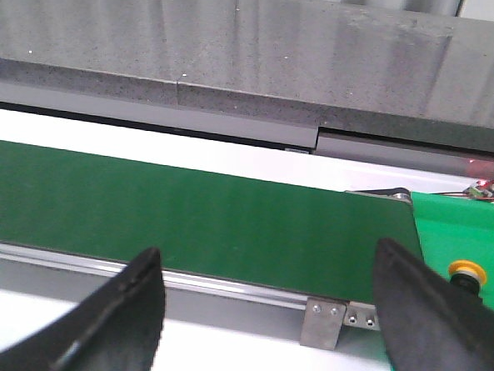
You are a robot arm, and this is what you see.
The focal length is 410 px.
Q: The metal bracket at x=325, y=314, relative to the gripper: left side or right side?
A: right
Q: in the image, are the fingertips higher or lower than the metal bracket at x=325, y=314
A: higher
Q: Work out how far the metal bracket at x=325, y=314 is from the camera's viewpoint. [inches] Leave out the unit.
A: 14.2
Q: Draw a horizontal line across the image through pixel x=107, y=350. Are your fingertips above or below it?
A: above
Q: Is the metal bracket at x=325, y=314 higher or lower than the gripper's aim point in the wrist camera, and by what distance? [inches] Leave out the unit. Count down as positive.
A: 7.1
